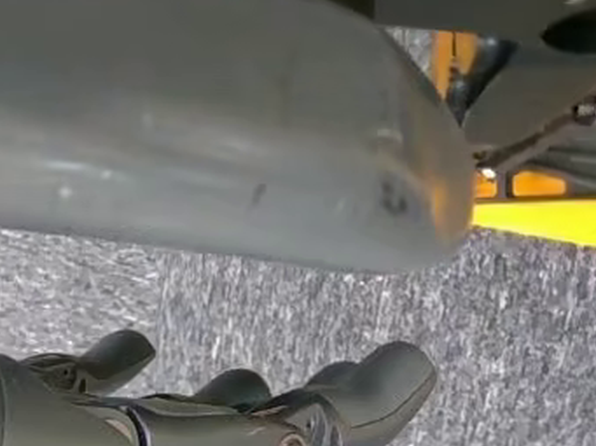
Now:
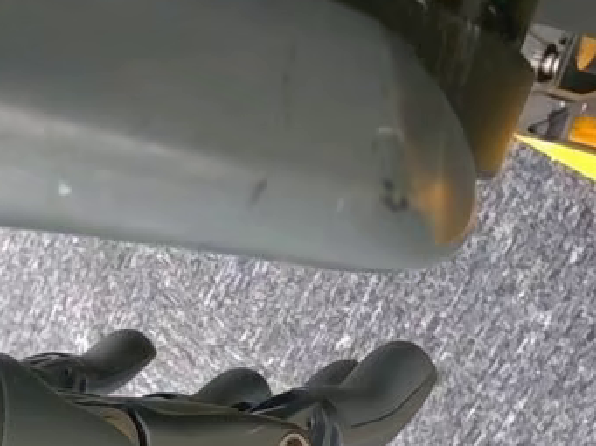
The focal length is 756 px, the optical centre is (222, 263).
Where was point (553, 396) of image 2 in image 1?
[533, 438]
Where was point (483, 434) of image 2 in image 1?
out of view
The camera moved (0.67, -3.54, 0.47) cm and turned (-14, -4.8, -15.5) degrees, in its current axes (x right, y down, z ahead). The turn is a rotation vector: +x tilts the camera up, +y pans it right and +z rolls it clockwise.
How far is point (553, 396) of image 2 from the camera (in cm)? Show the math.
Match in image 1: (533, 438)
Lens distortion: small
With the camera's turn undone = (533, 438) rotated by (14, 4.8, 15.5) degrees = (561, 340)
Disparity in y = 340 - 396 = -56 px
Pixels from centre = 340 - 263 = 77 px
Depth = (focal length * move down - pixels from centre * move ahead) / disparity = (756 * (-3.54) - 77 * 0.47) / (-56) = (-2676.24 - 36.19) / (-56) = -2712.43 / (-56) = 48.4 cm
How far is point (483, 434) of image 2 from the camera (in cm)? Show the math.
Match in image 1: out of view, so can't triangulate
Estimated depth: about 52.3 cm
